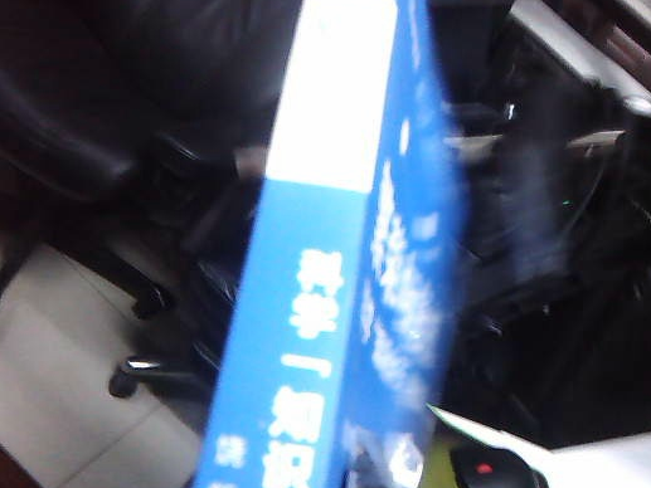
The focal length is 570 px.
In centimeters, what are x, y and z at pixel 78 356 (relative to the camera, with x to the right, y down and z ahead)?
(-56.1, 25.6, 134.2)

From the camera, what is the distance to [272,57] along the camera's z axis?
128.3 cm

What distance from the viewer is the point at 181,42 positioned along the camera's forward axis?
4.303 ft

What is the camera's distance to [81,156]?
1026 mm

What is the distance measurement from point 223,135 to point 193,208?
18.2cm

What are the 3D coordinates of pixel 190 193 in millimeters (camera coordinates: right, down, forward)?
(-270, -103, 1159)

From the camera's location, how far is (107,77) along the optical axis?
4.154 ft

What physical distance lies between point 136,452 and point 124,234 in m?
0.619

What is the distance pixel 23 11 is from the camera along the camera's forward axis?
1.226 m

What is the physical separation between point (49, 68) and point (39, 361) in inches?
24.11

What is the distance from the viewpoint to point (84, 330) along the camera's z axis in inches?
55.34

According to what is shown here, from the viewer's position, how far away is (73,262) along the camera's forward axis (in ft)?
5.044

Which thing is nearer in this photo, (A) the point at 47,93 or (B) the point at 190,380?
(A) the point at 47,93

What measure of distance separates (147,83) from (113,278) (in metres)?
0.524

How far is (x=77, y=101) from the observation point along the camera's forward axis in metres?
1.119

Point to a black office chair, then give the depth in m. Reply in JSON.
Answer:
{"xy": [91, 92], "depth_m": 1.175}
